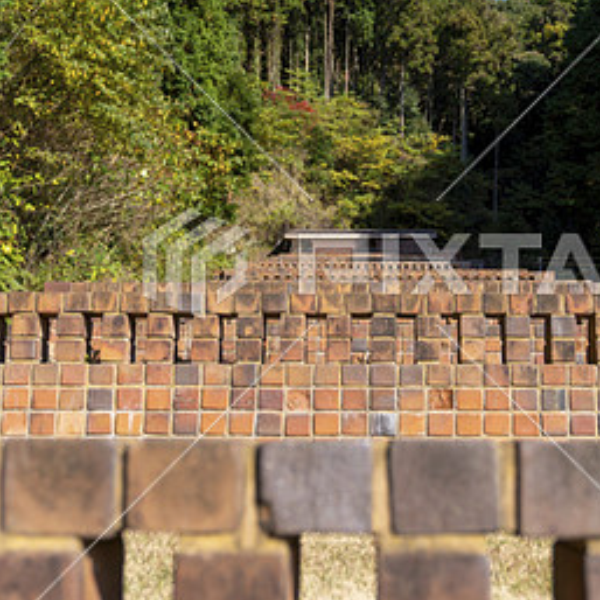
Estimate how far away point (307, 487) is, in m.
0.63
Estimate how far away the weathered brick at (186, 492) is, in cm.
64.2
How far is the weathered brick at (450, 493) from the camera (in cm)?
63.6
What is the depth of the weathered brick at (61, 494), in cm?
64.5
